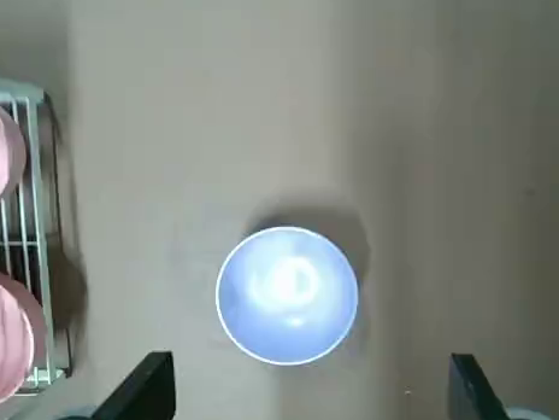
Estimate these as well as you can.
If an object sitting exactly at the photo's centre swapped places with the rack located at (6, 238), which way would the rack located at (6, 238) move, right or left?
right
For the part of the rack located at (6, 238) to be deleted by the crop, which half of the frame should be trimmed off, right or left?
left
